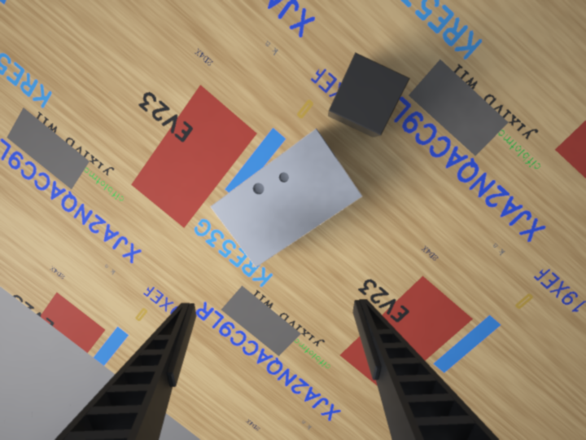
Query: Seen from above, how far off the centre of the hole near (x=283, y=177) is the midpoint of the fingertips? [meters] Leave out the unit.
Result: 0.05
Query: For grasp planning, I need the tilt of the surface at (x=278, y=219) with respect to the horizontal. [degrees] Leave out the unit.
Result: 0
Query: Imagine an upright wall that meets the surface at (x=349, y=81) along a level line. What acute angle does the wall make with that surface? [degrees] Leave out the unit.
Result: 90
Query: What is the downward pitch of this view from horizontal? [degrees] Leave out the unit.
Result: 77
